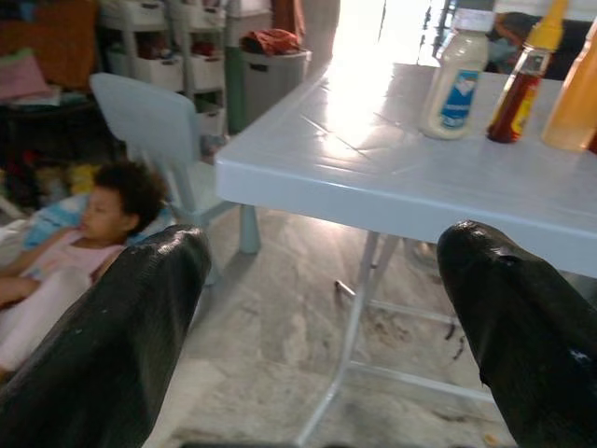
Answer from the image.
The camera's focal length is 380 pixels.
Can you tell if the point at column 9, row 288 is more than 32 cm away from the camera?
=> yep
